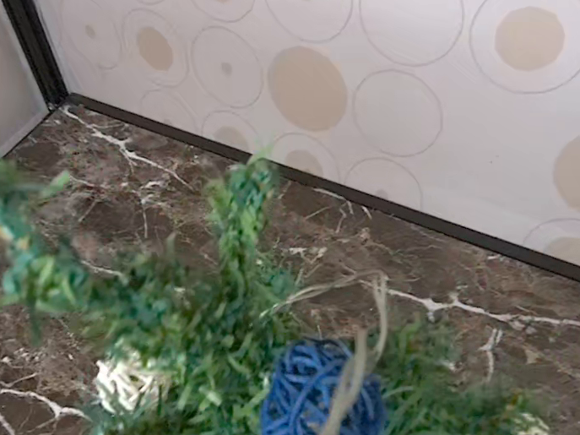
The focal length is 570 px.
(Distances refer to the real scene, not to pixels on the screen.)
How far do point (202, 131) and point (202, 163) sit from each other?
80 millimetres

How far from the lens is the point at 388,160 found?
0.702 m

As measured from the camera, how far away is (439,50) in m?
0.589

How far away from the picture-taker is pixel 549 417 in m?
0.521

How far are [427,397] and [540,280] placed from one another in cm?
48.7

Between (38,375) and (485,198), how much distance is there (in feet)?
1.722

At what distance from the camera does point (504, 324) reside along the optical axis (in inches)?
23.09

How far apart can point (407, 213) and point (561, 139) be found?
0.609ft

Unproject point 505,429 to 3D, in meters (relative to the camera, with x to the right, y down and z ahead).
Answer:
(0.070, 0.066, 0.186)

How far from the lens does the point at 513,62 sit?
0.562 m

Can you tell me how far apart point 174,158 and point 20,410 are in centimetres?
35.9

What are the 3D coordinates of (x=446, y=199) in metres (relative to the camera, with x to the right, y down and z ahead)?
(0.186, -0.017, 0.699)

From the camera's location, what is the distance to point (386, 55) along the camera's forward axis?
24.38 inches

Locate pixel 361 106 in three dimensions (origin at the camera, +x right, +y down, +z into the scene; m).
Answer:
(0.081, -0.117, 0.675)

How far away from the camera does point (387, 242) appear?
662 mm

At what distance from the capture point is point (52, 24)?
82.8 cm

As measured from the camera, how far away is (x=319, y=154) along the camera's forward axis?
74.7cm

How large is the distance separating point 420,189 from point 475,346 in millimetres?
206
